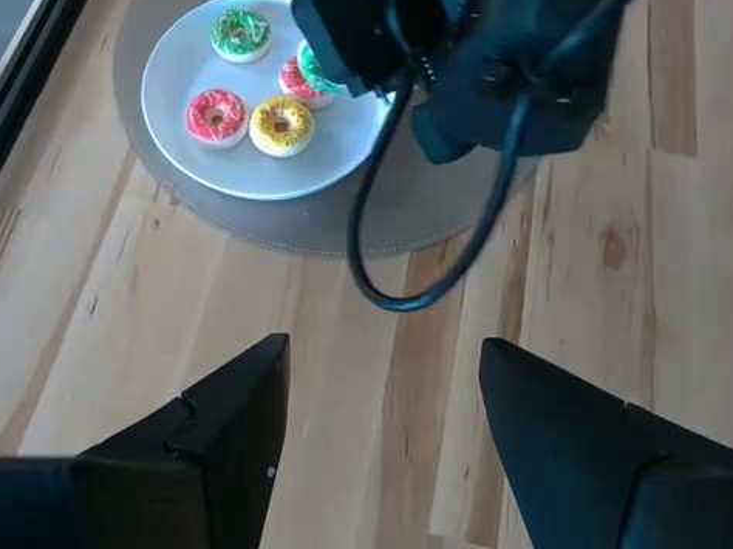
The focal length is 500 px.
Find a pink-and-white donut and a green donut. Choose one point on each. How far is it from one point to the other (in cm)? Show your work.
Pink-and-white donut: pixel (217, 121), depth ≈ 39.6 cm
Green donut: pixel (242, 30), depth ≈ 42.0 cm
Difference in the image plane ≈ 8.6 cm
Depth difference = 42.0 - 39.6 = 2.4 cm
Total distance = √(difference in the image plane² + depth difference²) = √(8.6² + 2.4²) = 8.9 cm
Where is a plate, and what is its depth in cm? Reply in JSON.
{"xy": [186, 70], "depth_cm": 41.9}
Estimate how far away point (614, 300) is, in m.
0.39
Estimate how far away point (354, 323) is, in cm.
36.9
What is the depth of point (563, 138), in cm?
20.6
